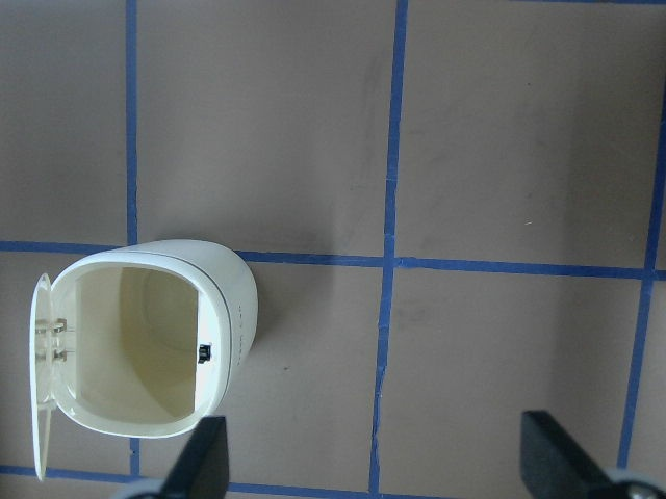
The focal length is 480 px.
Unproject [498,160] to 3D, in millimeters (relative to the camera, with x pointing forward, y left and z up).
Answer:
(428, -142, 76)

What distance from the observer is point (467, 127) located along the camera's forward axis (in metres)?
0.426

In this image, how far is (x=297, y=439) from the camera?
476 millimetres

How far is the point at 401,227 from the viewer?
1.448 feet

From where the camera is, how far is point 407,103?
0.426 meters

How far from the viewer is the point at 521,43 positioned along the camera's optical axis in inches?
16.28

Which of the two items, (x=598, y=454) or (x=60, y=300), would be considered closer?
(x=60, y=300)

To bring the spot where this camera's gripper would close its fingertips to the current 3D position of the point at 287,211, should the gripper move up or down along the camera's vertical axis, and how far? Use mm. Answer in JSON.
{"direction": "up", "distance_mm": 92}

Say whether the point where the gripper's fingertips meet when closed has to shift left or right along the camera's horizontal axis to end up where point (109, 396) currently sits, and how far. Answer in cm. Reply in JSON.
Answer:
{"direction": "left", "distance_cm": 18.8}

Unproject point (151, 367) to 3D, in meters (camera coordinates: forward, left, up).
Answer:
(0.439, 0.172, -0.111)

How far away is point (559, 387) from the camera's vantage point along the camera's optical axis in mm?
454

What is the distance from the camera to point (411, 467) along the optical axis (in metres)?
0.473

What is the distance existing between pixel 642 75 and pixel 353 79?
249 millimetres

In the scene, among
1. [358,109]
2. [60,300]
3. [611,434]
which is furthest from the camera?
[611,434]

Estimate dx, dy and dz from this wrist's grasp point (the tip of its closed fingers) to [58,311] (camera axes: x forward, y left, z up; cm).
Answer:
(16.8, 20.2, 1.6)

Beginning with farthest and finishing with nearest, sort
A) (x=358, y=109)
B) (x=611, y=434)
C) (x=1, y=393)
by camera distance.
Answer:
(x=1, y=393) → (x=611, y=434) → (x=358, y=109)

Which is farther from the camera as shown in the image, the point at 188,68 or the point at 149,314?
the point at 149,314

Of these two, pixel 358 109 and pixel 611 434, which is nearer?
pixel 358 109

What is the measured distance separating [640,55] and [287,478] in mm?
509

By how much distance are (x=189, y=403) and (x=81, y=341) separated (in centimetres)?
9.3

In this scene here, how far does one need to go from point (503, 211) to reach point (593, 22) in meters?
0.176

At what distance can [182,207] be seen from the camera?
0.450m

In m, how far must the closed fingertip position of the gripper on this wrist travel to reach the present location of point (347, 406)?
0.323

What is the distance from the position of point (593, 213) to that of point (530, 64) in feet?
0.469

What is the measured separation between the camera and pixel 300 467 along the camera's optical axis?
480mm

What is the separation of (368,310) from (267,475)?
19.9 cm

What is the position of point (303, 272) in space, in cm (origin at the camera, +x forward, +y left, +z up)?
(45.2, 3.4, -2.5)
